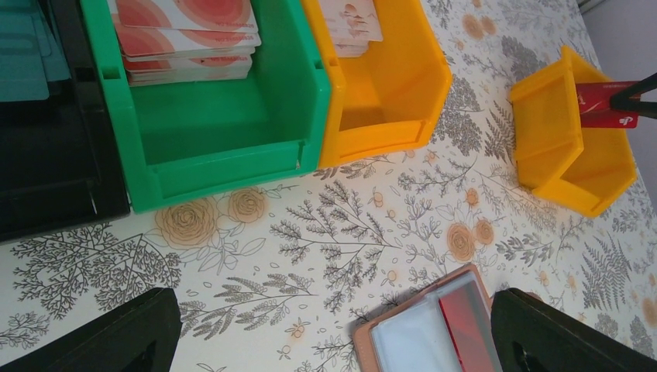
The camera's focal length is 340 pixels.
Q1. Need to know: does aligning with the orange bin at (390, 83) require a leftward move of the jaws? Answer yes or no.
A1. no

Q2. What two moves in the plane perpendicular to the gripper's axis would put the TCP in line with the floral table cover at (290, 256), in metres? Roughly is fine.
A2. 0.03 metres left, 0.08 metres down

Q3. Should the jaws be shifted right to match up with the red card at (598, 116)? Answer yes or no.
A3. yes

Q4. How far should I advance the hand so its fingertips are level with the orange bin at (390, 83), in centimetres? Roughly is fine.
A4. 26 centimetres

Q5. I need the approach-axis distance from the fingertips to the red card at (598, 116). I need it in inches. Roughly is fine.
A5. 12 inches

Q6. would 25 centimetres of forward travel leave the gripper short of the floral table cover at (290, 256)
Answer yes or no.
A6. no

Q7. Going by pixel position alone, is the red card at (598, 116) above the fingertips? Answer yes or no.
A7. yes

